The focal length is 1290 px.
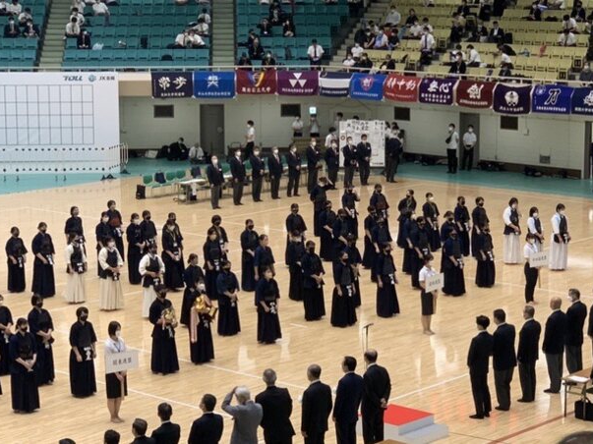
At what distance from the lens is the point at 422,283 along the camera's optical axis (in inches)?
883

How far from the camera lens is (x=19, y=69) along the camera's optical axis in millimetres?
42607

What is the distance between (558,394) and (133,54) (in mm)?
28287

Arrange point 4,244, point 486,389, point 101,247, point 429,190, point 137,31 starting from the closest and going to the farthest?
1. point 486,389
2. point 101,247
3. point 4,244
4. point 429,190
5. point 137,31

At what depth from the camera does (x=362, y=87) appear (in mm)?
42298

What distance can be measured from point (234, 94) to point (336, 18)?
6.39m

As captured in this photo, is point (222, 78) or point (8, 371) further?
point (222, 78)

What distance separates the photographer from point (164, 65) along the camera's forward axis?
44375 millimetres

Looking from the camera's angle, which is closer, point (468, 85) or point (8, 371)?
point (8, 371)

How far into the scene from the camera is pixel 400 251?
30798 mm

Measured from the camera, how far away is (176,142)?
45.5 metres

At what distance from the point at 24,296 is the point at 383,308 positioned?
755 cm

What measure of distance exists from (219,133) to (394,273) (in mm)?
23200

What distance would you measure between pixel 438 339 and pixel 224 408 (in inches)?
365

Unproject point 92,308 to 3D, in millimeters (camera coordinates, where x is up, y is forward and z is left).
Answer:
(-1700, 25288, 3974)

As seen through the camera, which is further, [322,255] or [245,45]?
[245,45]

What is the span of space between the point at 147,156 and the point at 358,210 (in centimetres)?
1280

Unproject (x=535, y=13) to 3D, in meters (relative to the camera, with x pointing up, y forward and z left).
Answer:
(7.17, 43.96, -8.20)

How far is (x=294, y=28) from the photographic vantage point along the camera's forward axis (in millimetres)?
46492

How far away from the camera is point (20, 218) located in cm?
3442

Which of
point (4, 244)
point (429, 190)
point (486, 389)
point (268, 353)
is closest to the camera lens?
point (486, 389)

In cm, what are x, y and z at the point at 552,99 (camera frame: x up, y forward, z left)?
(367, 3838, -766)

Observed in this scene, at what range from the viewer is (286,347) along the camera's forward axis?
22.4m
